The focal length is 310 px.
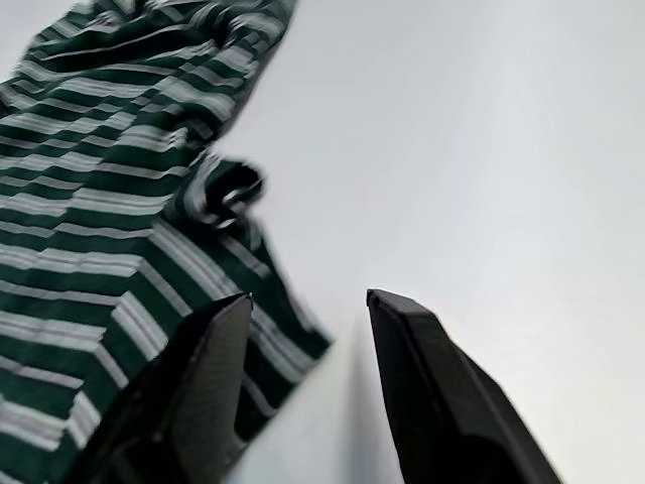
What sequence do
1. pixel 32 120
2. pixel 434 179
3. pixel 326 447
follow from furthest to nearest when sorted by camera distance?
pixel 32 120
pixel 434 179
pixel 326 447

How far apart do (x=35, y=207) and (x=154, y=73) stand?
11.8cm

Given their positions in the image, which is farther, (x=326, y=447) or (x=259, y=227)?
(x=259, y=227)

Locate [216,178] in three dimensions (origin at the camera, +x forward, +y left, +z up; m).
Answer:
(0.142, 0.049, 0.039)

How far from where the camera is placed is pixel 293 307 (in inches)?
5.07

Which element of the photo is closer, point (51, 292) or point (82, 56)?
point (51, 292)

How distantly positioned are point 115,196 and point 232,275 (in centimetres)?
8.4

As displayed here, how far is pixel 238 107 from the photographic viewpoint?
200 millimetres

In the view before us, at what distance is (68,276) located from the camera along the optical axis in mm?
144

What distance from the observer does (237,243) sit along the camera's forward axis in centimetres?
14.0

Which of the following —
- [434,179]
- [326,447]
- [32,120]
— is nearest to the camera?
[326,447]

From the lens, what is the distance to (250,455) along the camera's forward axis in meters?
0.111

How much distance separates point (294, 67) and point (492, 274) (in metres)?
0.179

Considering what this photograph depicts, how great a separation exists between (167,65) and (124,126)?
0.195ft

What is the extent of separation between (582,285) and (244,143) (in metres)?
0.180

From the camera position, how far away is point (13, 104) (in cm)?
22.4

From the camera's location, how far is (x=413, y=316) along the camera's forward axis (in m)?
0.072

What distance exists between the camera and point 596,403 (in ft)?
0.337

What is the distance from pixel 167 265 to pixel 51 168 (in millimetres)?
127

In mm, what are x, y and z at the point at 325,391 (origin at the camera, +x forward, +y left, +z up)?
(114, -2, -48)

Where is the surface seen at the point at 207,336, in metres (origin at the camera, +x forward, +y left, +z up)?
(0.071, 0.026, -0.017)

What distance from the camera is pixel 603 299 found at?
11.6cm
